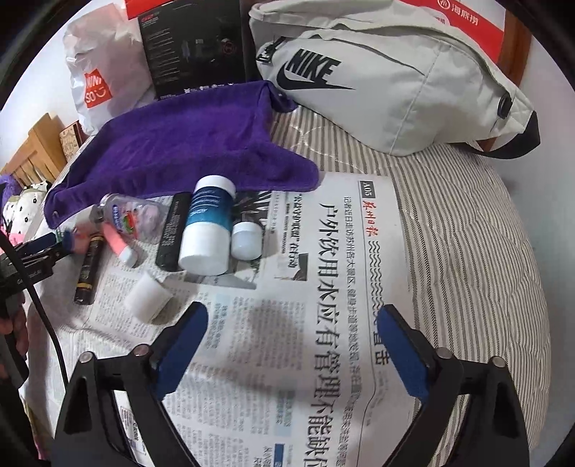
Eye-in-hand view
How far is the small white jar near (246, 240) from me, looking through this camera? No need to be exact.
0.16 m
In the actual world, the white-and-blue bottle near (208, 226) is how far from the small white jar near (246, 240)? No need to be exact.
0.03 m
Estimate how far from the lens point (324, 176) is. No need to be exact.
0.21 m
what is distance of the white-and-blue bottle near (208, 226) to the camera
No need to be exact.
0.15 m
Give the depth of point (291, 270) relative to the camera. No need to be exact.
0.16 m
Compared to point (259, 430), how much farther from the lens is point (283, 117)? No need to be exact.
0.18 m
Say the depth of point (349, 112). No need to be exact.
0.23 m
